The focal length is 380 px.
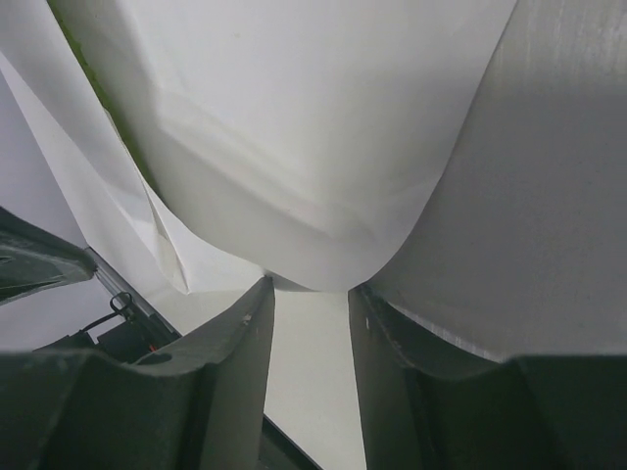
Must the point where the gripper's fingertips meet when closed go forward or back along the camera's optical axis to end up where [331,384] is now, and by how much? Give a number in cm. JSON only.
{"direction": "forward", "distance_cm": 5.7}

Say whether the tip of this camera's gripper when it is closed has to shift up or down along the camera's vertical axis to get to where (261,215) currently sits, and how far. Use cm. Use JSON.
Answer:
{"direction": "up", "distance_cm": 2.9}

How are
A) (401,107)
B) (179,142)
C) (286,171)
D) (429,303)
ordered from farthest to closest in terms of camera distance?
(179,142), (286,171), (429,303), (401,107)

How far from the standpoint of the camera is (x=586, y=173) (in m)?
0.077

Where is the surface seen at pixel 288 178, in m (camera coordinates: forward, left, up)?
(0.149, 0.010, 0.024)

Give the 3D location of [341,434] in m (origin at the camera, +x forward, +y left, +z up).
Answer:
(0.229, -0.016, -0.117)

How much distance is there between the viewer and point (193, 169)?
20.3 cm

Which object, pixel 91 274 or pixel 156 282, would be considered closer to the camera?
pixel 91 274

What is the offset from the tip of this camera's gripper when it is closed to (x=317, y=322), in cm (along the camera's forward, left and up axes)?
(3.8, -0.3, -2.3)

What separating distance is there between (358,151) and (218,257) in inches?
5.46

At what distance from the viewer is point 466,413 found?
0.045 m

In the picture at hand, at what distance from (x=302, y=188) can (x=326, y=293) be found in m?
0.050

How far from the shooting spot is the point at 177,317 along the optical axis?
1.362 ft

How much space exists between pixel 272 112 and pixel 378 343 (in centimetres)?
9.3

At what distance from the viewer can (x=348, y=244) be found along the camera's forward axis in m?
0.141

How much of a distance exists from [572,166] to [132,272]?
0.514 meters

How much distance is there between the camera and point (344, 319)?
0.551 feet

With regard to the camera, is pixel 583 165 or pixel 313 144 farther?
pixel 313 144

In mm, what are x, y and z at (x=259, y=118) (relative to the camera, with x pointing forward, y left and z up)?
(148, 22, 47)

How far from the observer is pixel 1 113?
0.641 m

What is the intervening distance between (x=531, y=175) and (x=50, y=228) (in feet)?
2.830

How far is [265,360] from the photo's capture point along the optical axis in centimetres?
12.2

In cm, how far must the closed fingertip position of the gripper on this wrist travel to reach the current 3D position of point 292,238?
2.5

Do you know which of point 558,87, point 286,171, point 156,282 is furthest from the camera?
point 156,282

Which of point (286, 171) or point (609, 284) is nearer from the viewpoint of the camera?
point (609, 284)

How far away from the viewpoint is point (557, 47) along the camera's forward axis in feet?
0.233
